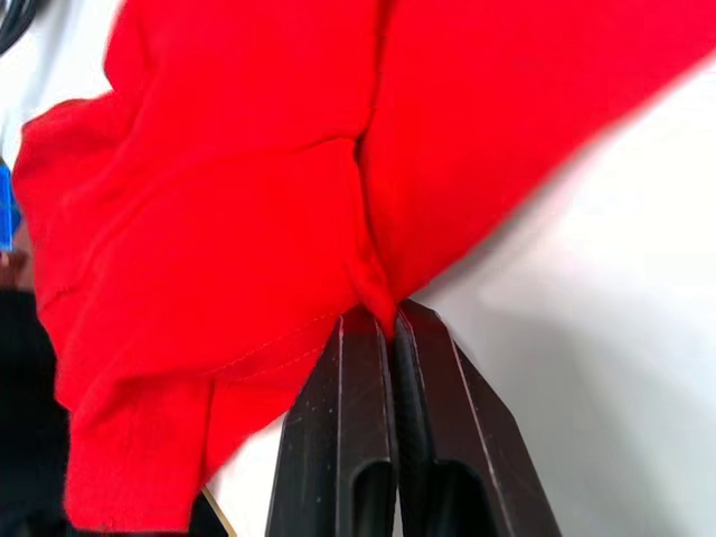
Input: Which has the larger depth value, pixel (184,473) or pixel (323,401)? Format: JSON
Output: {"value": "pixel (184,473)"}
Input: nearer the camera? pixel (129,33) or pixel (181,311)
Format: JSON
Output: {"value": "pixel (181,311)"}
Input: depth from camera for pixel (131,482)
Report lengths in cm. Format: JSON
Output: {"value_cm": 11.6}
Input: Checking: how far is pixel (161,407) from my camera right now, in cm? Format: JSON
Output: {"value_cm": 12.0}
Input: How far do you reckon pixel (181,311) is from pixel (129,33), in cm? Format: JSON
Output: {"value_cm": 10.4}
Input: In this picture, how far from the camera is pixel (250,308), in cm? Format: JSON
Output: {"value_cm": 10.3}
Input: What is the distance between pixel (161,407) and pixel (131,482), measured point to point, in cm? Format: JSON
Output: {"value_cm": 2.0}
